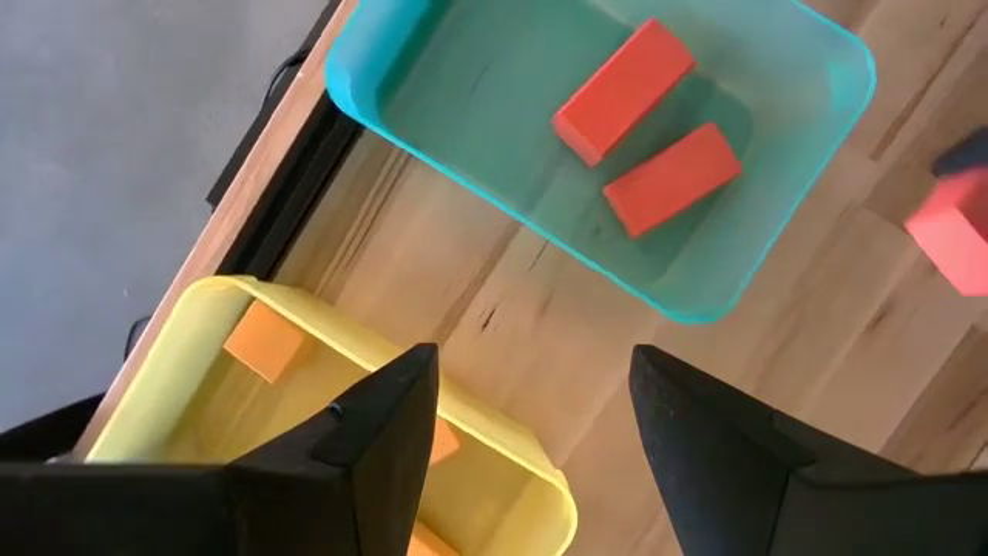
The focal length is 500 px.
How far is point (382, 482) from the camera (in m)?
0.067
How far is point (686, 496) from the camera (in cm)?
8.4
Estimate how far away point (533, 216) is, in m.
0.258
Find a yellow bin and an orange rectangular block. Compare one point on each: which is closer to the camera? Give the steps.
Yellow bin: pixel (201, 410), depth ~ 26.5 cm
Orange rectangular block: pixel (266, 342), depth ~ 23.4 cm
Comparison: 23.4 < 26.5
Closer to the camera: orange rectangular block
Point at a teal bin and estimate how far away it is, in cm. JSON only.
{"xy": [454, 74], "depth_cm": 25.4}
